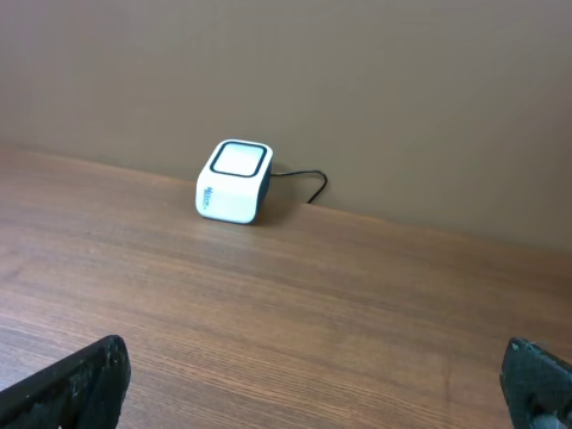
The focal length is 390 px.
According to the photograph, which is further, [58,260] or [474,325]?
[58,260]

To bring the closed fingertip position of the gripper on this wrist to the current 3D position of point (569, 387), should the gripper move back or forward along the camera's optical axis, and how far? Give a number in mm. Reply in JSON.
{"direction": "back", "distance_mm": 28}

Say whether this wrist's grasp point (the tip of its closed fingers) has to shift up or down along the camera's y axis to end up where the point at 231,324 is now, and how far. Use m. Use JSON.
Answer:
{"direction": "down", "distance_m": 0.071}

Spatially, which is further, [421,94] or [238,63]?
[238,63]

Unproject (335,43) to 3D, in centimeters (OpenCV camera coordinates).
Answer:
(7.2, -24.8, 55.4)

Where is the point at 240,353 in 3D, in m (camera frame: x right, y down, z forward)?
(-0.040, 0.122, 0.343)

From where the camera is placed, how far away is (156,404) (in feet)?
0.96

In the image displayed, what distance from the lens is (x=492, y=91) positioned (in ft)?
1.70

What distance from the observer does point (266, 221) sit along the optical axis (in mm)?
580

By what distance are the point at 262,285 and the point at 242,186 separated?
166mm

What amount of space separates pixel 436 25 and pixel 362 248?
320 millimetres

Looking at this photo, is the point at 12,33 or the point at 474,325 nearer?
the point at 474,325

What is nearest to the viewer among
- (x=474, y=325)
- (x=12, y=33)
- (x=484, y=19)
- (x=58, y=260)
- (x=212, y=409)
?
(x=212, y=409)

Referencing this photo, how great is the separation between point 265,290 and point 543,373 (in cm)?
36.5

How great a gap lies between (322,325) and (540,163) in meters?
0.42

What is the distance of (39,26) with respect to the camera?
2.207 feet

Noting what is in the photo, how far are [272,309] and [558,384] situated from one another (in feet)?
1.12

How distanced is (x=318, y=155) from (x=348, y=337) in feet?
1.11

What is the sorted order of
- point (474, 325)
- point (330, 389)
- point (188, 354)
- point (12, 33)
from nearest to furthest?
point (330, 389)
point (188, 354)
point (474, 325)
point (12, 33)

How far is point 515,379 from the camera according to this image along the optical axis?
8.5 cm

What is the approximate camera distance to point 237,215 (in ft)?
1.82

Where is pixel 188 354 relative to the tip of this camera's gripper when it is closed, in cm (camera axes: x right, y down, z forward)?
(-9.0, 8.6, 24.4)

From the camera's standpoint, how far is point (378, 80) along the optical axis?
0.56 meters

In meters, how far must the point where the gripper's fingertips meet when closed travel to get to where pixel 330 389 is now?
0.25

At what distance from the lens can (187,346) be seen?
347 millimetres

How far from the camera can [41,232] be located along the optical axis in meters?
0.50

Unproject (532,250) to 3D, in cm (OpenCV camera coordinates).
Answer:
(38.0, 5.6, 56.6)
